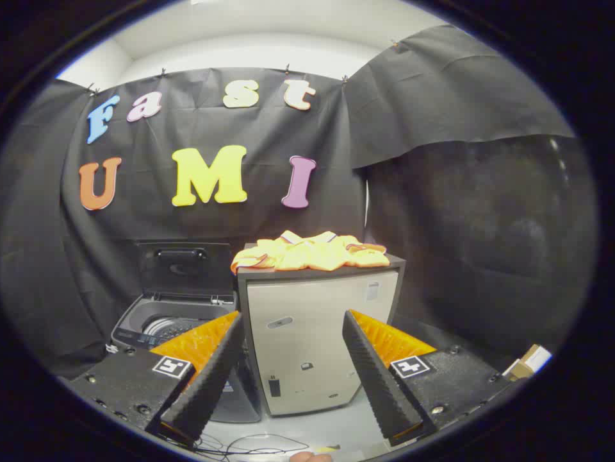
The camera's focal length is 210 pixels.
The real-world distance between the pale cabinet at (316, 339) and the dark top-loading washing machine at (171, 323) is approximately 0.517 m.
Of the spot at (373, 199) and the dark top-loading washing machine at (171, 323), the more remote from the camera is the spot at (373, 199).
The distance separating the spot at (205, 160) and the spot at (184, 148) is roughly 0.145 m.
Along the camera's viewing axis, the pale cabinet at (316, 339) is 0.467 m out.
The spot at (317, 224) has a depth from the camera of 1.054 m.
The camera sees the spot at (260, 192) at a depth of 0.956 m.
